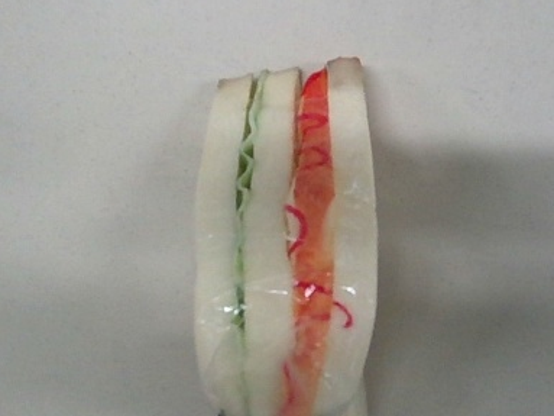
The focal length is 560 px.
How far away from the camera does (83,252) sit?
0.727 feet

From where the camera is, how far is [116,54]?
0.200m

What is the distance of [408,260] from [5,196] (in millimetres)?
153

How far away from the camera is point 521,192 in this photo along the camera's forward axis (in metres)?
0.193

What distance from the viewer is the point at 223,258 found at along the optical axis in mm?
144

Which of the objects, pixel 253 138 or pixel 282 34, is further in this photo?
pixel 282 34

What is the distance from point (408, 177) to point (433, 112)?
24 mm

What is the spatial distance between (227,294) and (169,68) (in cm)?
9.4

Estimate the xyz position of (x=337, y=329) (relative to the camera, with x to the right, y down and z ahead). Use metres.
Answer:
(0.015, 0.029, 0.134)

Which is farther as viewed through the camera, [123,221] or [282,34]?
[123,221]

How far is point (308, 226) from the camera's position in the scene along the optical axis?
143 millimetres

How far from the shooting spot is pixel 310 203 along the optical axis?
146mm

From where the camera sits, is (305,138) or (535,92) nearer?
(305,138)

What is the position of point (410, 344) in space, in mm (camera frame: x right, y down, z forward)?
(52, 53, 213)

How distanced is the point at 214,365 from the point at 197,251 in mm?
29

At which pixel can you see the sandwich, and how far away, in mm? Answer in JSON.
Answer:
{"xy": [287, 290], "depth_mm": 137}

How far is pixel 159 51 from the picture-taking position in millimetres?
198

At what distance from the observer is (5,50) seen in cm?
20.5
